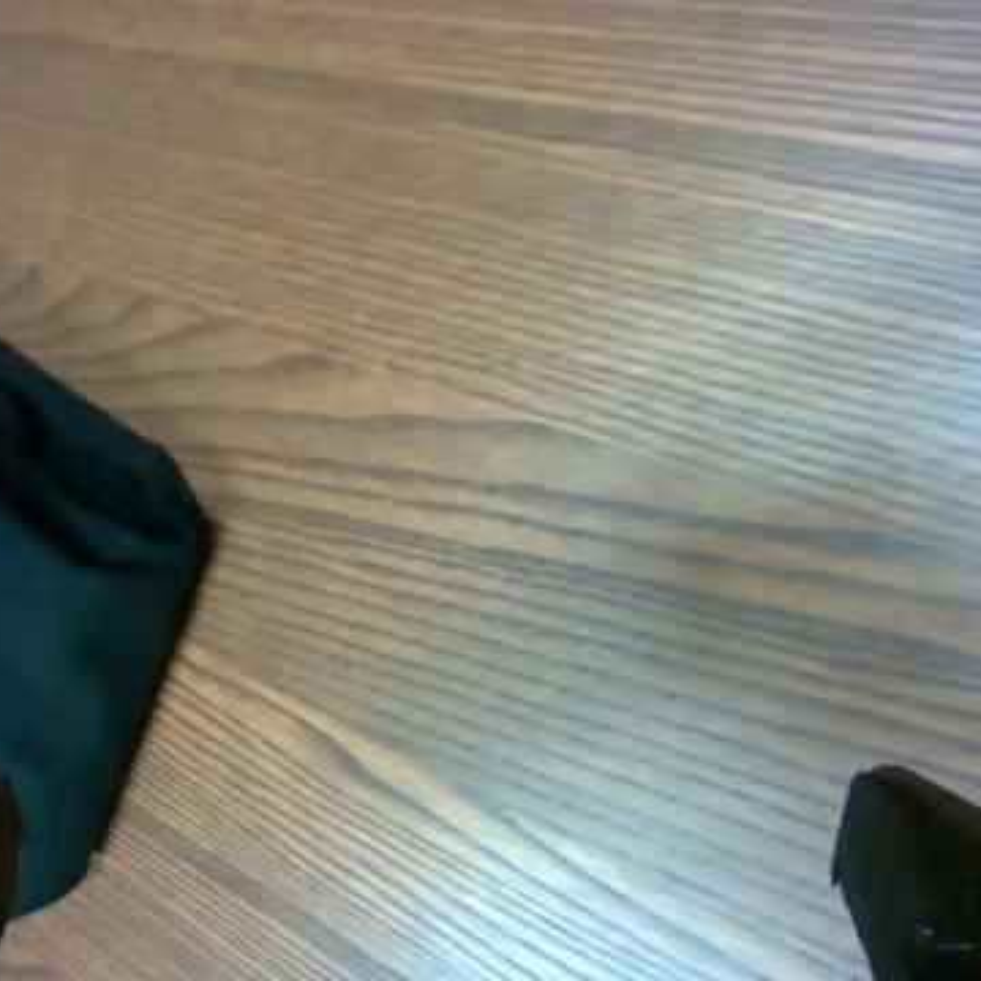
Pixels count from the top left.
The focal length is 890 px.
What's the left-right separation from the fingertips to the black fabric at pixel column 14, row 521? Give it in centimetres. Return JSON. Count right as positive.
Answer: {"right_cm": -14.4}
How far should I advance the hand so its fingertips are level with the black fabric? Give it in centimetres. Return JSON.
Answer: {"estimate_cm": 19.8}
